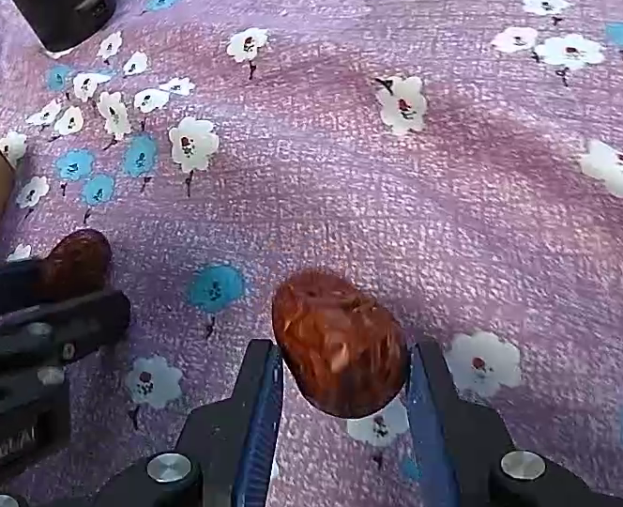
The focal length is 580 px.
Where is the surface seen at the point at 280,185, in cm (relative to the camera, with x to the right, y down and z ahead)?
(-1.1, -2.3, 19.5)

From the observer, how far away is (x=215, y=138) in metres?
0.209

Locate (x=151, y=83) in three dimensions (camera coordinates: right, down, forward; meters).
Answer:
(-0.075, -0.078, 0.254)

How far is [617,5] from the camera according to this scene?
209mm

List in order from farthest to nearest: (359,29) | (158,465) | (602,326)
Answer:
(359,29)
(602,326)
(158,465)

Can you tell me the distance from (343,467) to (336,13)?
20.3cm

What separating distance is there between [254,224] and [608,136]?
0.126 meters

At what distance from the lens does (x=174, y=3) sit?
12.12 inches

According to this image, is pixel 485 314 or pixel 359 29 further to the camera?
pixel 359 29

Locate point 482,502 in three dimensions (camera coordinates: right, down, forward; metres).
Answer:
(0.024, 0.037, 0.076)

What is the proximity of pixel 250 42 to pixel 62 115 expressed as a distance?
11.6cm

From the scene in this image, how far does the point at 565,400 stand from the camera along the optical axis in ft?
0.450

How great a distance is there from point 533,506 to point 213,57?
229mm

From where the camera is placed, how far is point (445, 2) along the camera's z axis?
23.8cm

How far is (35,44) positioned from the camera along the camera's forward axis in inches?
13.14

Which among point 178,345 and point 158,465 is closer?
point 158,465

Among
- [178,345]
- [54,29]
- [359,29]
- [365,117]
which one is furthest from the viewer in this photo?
[54,29]

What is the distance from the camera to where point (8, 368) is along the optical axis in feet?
0.422

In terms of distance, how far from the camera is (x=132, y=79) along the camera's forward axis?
0.837 feet

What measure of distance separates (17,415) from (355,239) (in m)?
0.112

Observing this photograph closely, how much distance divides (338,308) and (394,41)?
0.505ft

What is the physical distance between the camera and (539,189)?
0.166 m

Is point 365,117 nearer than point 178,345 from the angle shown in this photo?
No
